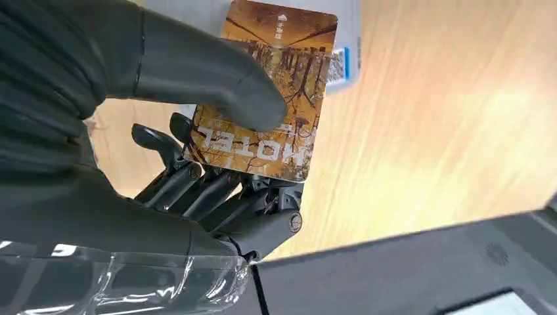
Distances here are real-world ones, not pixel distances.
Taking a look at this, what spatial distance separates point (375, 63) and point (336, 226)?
0.183 m

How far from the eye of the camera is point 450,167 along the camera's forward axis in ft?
1.082

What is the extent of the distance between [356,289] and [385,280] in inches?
9.77

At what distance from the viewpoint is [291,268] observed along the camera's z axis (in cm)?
166.7

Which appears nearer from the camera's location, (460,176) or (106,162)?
(106,162)

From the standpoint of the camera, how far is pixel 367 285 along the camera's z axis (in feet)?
6.813

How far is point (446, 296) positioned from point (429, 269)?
0.738 metres

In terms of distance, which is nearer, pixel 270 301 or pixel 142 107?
pixel 142 107

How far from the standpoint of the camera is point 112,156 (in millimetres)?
204

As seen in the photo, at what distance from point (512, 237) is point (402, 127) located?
1.194 metres

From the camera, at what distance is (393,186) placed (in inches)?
12.53

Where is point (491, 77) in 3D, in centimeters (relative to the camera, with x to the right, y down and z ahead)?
(20.3, -7.9, 26.9)

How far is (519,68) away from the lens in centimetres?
27.4

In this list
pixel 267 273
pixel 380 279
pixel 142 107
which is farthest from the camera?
pixel 380 279

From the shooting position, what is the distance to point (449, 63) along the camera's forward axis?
24.6 cm

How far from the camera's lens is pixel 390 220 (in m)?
0.355

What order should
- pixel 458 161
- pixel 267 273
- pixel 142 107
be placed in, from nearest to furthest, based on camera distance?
1. pixel 142 107
2. pixel 458 161
3. pixel 267 273

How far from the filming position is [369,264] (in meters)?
1.906

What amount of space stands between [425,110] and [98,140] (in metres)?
0.276

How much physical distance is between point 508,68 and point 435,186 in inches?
5.62

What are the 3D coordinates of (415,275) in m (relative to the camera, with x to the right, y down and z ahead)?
(1.071, 0.905, 2.214)

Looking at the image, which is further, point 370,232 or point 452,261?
point 452,261

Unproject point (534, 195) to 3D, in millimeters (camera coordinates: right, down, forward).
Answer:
(389, 54, 430)
